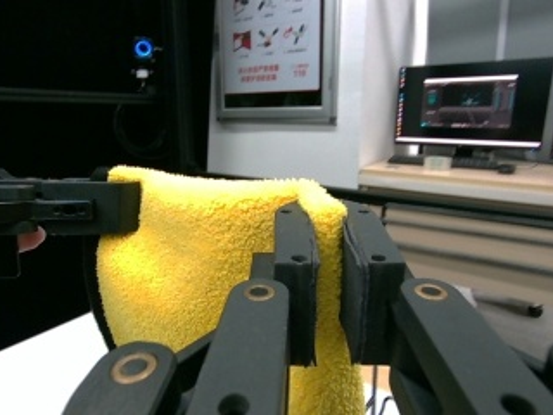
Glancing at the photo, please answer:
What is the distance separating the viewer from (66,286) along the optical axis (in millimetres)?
1555

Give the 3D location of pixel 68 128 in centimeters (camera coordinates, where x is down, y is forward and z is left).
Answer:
(-28.8, 139.0, 76.1)

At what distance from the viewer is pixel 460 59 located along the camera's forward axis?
1.789 m

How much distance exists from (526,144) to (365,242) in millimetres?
1757

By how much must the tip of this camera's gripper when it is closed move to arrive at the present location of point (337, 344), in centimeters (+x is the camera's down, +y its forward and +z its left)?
(2.7, -2.0, -0.3)

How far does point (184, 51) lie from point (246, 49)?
0.935ft

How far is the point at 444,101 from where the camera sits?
1664 mm

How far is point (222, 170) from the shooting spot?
6.174ft

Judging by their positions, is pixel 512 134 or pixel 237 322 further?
pixel 512 134

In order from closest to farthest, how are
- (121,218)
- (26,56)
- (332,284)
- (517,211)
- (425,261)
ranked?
(332,284), (121,218), (517,211), (26,56), (425,261)

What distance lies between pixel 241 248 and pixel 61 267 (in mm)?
1645

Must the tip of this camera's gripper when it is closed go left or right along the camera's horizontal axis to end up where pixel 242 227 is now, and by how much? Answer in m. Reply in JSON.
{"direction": "left", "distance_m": 0.024}

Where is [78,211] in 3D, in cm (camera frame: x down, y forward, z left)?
(0.2, 16.8, 8.7)

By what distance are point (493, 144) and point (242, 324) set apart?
1.804m

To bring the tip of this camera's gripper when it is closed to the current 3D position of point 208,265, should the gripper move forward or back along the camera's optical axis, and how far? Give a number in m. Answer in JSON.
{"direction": "forward", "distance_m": 0.033}

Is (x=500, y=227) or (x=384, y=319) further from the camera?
(x=500, y=227)

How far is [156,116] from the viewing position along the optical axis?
1.667 metres

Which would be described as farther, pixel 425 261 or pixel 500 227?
pixel 425 261

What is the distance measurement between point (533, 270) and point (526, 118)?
642mm

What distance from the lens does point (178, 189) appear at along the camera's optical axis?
163 millimetres

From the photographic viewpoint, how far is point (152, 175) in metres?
0.181

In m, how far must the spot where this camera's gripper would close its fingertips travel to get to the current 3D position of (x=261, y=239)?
0.024

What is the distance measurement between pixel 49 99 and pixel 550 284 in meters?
1.783

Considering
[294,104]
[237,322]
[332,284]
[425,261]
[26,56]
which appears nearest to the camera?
[237,322]

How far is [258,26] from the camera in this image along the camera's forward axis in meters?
1.618

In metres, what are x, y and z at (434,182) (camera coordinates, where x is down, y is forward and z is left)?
(-0.090, 1.325, -0.566)

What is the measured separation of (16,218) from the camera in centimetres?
15.6
